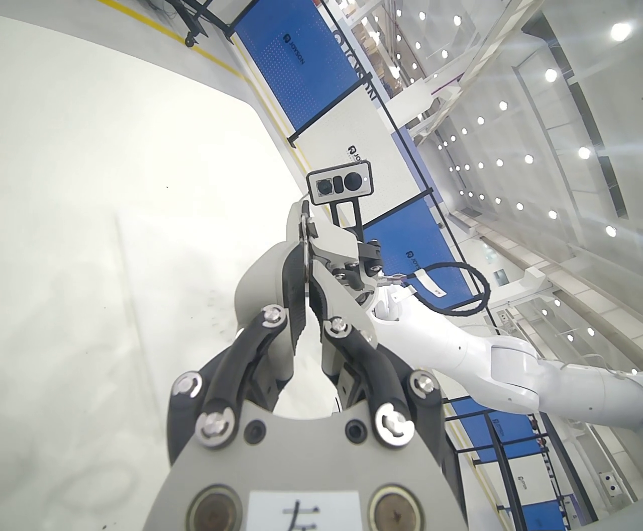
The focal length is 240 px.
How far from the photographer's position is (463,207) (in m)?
6.40

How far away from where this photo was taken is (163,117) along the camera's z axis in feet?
1.03

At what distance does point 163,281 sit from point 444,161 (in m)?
7.39

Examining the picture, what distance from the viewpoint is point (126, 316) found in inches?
7.52

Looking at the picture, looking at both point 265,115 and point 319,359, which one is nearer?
point 319,359

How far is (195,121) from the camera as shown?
37.4cm

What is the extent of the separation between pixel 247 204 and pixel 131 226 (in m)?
0.21

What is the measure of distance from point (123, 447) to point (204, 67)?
2.69m

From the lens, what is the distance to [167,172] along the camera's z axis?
0.939 ft

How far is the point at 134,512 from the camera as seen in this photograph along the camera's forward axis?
14.4cm

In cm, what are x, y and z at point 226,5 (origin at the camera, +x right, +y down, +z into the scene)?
(-92.1, -278.3, 235.0)

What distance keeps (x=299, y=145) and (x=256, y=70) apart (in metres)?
0.99

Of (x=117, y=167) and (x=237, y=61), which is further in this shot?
(x=237, y=61)

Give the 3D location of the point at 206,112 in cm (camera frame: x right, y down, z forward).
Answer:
(-18.6, -27.0, 41.1)

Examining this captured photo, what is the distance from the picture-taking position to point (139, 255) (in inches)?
8.57

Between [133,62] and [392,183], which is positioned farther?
[392,183]

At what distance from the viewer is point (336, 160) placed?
2880 millimetres

